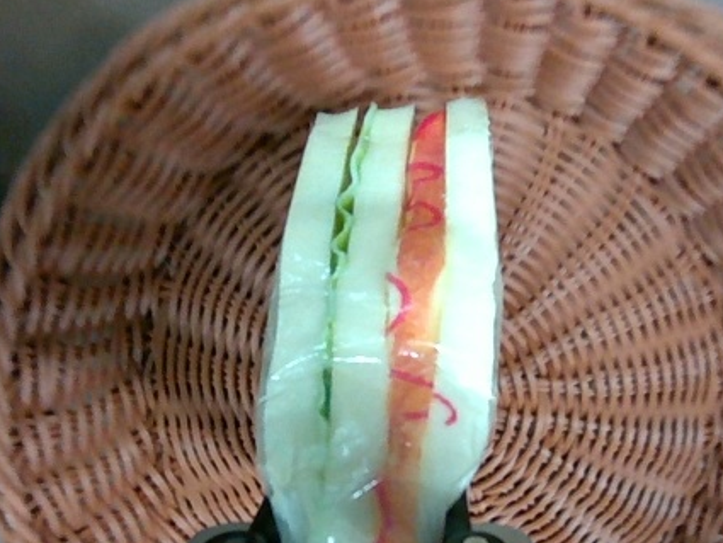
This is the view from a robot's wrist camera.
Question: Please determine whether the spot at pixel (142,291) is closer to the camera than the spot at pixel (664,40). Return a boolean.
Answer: False

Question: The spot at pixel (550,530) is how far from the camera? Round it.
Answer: The camera sees the spot at pixel (550,530) at a depth of 24 centimeters.

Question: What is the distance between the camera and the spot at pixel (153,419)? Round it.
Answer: The camera sees the spot at pixel (153,419) at a depth of 26 centimeters.

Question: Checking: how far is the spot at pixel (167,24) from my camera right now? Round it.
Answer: The camera's distance to the spot at pixel (167,24) comes out to 19 centimeters.

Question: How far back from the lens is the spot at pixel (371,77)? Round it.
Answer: The distance from the camera to the spot at pixel (371,77) is 22 centimeters.

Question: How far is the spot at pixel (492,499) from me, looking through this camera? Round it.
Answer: The depth at the spot at pixel (492,499) is 24 centimeters.

